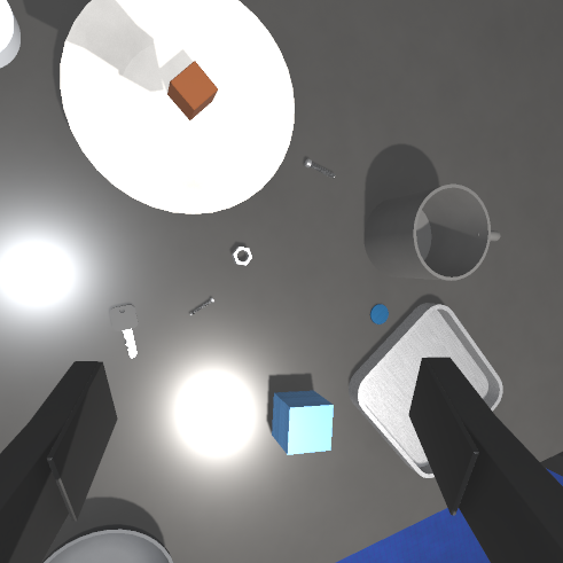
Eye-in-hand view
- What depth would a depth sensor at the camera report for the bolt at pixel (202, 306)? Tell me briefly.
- I'd estimate 14.4 inches.
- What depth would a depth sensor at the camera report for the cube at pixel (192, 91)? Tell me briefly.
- Roughly 12.9 inches from the viewpoint.
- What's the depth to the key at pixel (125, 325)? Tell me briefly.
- I'd estimate 13.5 inches.
